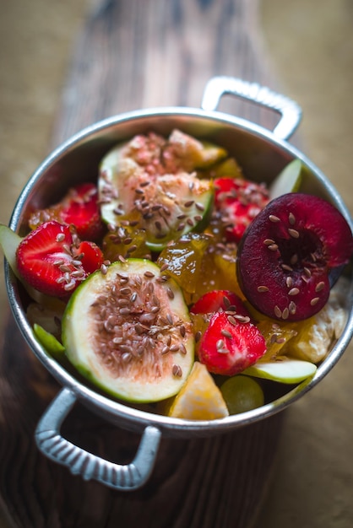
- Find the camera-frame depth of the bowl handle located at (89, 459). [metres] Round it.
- 0.29 metres
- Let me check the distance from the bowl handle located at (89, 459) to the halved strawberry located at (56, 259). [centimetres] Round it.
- 7 centimetres
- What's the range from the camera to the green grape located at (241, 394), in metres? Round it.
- 0.32 metres
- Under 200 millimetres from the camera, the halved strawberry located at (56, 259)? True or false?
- false
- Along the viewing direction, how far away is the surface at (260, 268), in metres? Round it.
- 0.32 metres
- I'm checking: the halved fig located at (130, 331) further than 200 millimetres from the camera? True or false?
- true
